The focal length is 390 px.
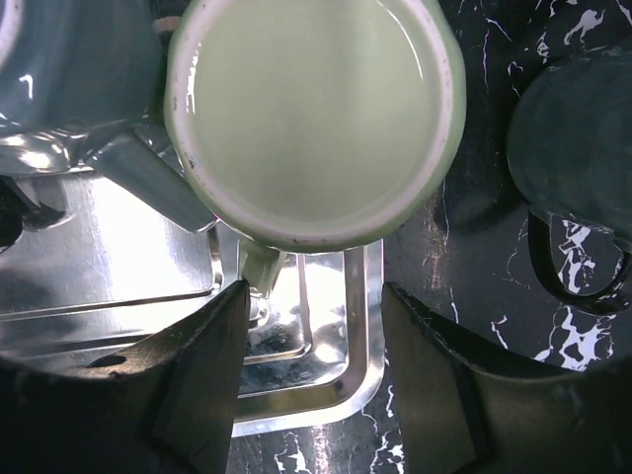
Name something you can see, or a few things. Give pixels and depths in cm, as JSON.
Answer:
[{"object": "dark green mug", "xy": [578, 148], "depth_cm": 15.1}]

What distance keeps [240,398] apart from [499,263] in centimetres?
17.2

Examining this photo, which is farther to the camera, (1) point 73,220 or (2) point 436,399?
(1) point 73,220

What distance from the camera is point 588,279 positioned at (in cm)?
23.9

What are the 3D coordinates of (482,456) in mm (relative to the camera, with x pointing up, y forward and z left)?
(-36, 63, -27)

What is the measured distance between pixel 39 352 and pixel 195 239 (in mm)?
103

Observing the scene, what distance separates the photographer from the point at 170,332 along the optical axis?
9.5cm

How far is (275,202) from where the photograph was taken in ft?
0.338

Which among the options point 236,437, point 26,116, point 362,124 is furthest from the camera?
point 236,437

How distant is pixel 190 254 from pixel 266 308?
0.165ft

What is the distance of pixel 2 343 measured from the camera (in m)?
0.198

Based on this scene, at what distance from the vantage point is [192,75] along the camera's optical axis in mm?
94

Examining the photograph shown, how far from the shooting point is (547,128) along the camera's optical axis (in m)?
0.168

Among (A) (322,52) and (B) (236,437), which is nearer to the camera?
(A) (322,52)

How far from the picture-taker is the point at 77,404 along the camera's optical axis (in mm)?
46

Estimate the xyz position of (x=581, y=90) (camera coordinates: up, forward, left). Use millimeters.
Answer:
(61, 154, -105)

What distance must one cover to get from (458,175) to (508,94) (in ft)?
0.156

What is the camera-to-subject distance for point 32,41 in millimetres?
70
